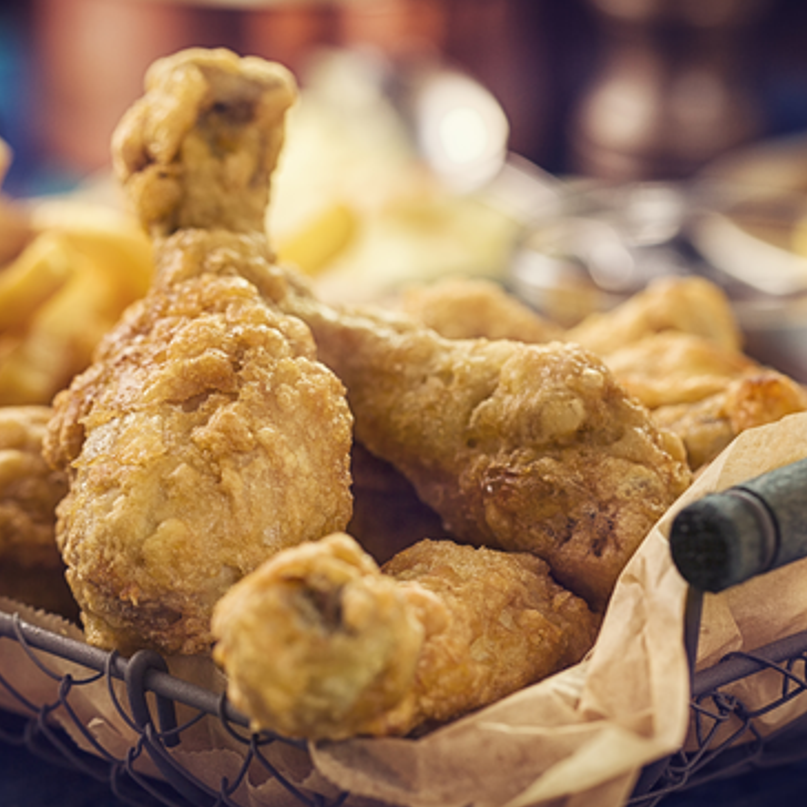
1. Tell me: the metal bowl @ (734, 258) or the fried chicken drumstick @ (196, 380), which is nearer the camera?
the fried chicken drumstick
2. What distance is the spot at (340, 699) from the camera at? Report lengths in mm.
333 millimetres
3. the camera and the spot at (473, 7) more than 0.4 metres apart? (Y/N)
Y
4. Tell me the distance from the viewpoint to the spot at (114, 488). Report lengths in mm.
365 millimetres
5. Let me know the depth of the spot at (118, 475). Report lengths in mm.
365 millimetres
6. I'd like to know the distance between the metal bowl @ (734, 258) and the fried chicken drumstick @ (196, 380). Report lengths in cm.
31.3 centimetres
